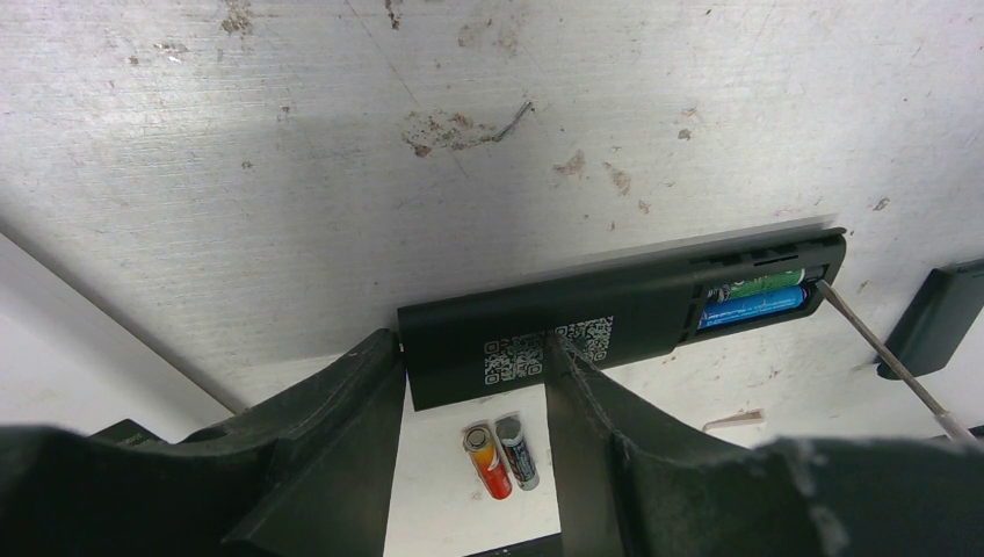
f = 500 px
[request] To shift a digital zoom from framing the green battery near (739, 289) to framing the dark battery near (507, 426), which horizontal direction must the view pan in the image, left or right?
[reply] Left
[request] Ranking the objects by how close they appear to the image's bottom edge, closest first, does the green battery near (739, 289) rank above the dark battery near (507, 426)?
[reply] No
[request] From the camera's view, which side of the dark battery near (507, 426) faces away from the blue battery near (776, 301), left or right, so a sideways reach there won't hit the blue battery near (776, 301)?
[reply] Left
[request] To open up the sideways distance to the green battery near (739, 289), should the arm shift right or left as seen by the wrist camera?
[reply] Left
